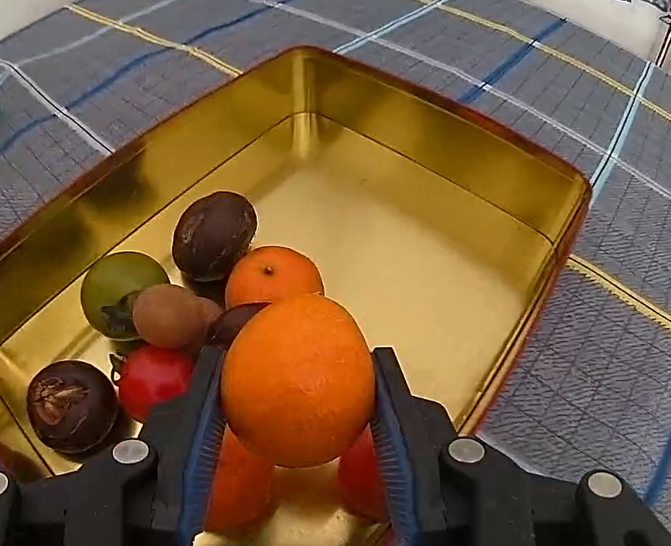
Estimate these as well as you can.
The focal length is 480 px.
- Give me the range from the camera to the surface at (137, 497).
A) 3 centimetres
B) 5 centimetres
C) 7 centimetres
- C)
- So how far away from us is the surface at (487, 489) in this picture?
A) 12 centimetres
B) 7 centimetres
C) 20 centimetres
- B)
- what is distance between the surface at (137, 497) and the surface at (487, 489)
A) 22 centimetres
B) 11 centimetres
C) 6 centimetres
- C)
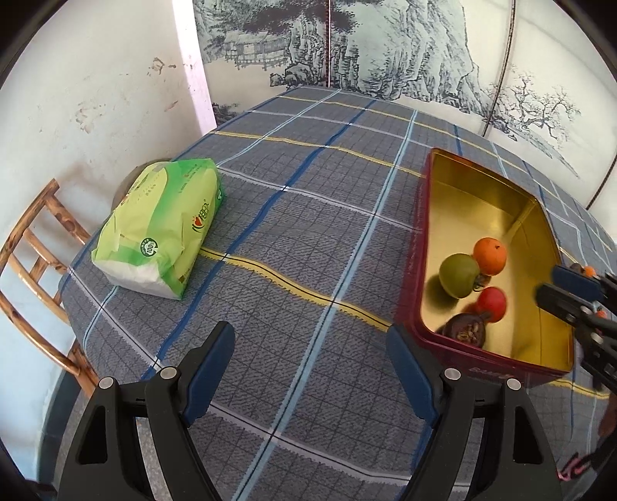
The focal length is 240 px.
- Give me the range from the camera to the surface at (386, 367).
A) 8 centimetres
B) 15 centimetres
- B)
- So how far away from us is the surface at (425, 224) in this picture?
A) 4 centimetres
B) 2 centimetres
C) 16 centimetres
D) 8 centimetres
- C)
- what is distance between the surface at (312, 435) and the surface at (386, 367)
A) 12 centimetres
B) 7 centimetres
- B)
